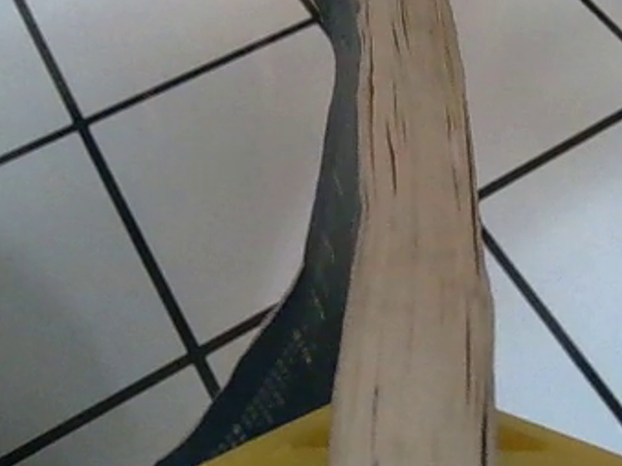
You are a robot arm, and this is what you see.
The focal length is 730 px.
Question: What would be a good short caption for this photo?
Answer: Book above a tiled surface

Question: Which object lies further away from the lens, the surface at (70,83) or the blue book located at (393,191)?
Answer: The surface at (70,83)

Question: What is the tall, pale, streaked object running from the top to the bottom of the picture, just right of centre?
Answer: It looks like the page edges of a thick book.

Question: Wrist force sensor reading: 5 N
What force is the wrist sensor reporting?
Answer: The wrist sensor is reporting a force of 5 N.

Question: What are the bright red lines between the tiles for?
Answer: The lines are dark, not red.

